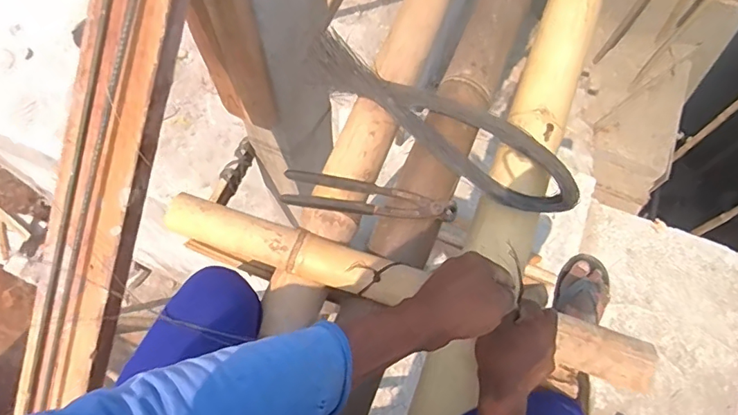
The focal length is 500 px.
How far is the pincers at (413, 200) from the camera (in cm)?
65.4
